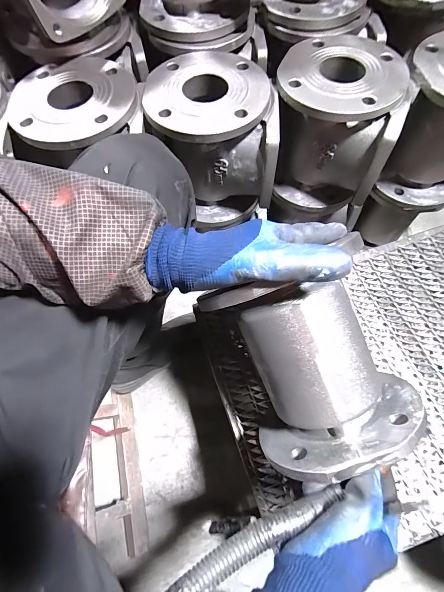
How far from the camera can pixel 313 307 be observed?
28.7 centimetres

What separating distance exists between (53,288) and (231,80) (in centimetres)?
37.5

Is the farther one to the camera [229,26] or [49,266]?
[229,26]

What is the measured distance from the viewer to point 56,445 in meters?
0.310

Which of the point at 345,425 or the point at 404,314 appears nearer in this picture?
the point at 345,425

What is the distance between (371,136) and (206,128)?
23.1 centimetres

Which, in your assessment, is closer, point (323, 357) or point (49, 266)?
point (49, 266)

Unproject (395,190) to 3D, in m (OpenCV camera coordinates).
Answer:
(0.319, -0.193, 0.567)

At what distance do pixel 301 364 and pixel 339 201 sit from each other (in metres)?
0.396

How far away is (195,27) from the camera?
1.510 feet

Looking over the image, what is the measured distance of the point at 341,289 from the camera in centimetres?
30.3

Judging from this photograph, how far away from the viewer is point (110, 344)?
0.342 meters

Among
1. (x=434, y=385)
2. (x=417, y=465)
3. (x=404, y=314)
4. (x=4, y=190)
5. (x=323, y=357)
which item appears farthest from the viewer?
(x=404, y=314)

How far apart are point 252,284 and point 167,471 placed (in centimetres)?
50.0

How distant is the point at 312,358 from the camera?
287 millimetres

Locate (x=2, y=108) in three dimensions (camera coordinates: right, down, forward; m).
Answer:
(-0.313, -0.267, 0.440)

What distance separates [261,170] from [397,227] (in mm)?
386

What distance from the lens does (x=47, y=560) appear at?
25.8 centimetres

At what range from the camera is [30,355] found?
0.297m

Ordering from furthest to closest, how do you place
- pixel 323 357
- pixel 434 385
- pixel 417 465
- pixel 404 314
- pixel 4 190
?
pixel 404 314
pixel 434 385
pixel 417 465
pixel 323 357
pixel 4 190

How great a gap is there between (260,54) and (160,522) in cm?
82.2

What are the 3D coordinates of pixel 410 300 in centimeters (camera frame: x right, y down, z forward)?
(30.6, 0.8, 50.1)

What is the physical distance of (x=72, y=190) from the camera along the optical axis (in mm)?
244
